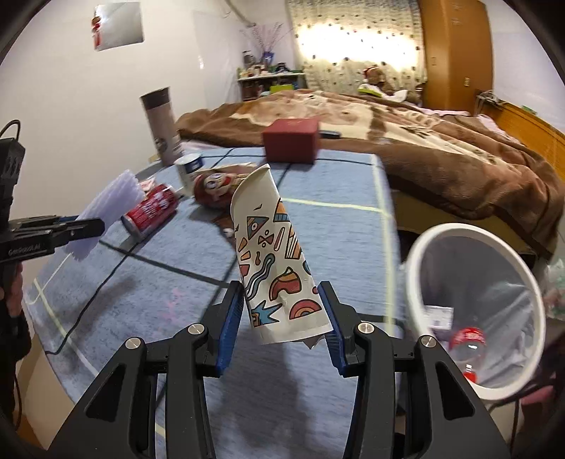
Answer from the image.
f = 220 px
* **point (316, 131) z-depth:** 36.0 centimeters.
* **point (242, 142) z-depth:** 62.7 centimeters.
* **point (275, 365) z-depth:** 14.2 centimeters.
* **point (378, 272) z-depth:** 19.4 centimeters.
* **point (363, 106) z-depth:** 99.9 centimeters.
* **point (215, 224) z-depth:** 27.8 centimeters.
